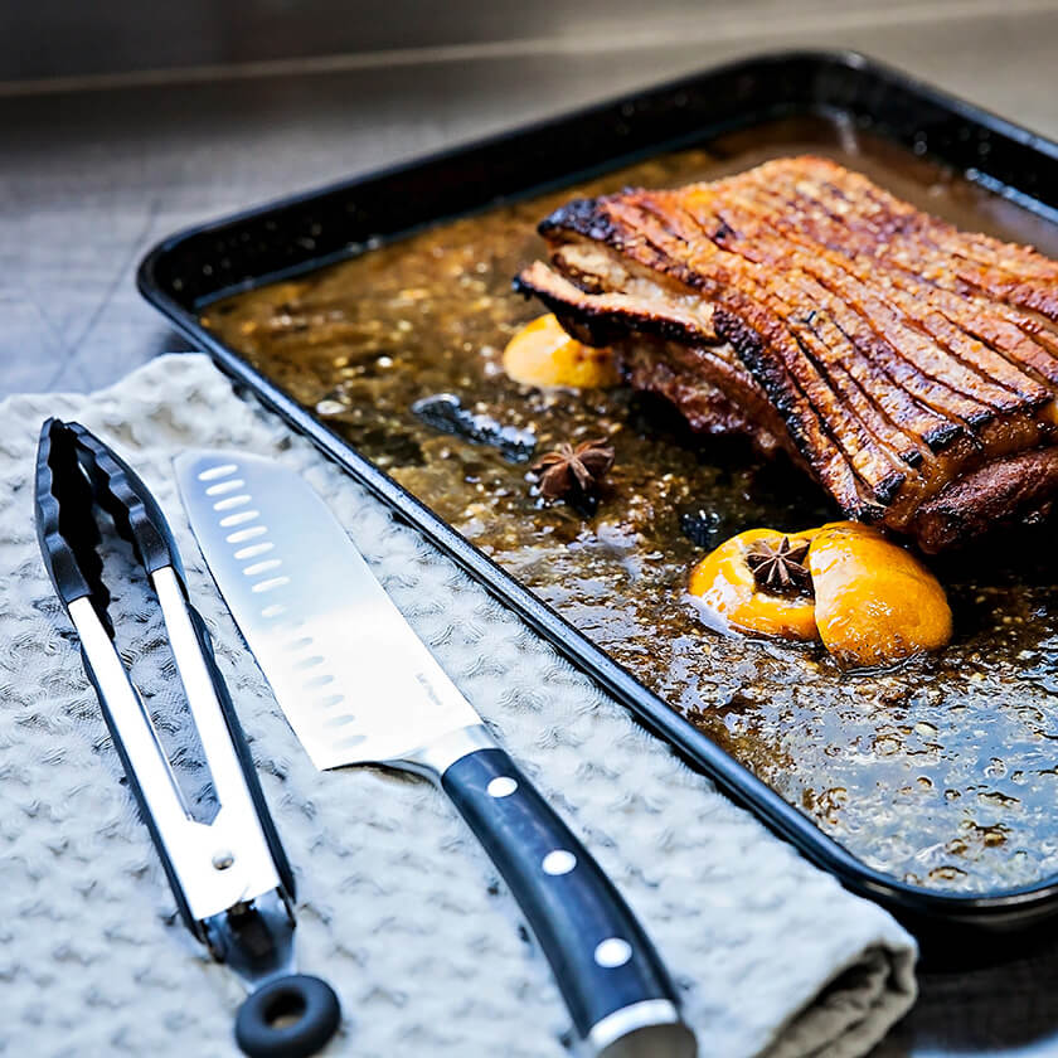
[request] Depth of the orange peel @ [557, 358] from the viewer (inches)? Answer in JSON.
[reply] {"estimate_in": 33.9}
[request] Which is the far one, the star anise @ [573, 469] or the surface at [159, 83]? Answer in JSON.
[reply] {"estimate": "surface at [159, 83]"}
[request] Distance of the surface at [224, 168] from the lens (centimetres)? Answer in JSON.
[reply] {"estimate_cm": 107.1}
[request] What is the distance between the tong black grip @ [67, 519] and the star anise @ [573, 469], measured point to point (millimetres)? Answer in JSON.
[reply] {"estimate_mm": 183}
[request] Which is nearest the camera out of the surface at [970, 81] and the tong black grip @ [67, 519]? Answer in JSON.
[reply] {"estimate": "tong black grip @ [67, 519]"}
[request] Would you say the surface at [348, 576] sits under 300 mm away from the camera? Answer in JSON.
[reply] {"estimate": false}
